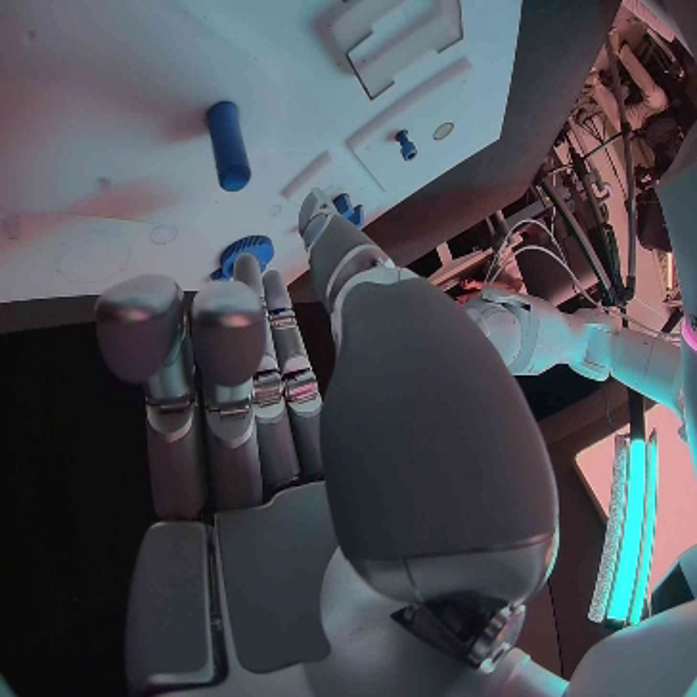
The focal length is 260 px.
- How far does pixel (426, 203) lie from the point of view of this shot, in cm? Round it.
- 38 cm
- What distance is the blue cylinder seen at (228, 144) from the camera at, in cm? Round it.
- 10 cm
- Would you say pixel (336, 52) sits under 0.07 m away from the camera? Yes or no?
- No
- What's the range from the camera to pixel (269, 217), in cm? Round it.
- 22 cm
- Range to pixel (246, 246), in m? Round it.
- 0.23 m
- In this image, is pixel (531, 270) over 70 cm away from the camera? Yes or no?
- Yes
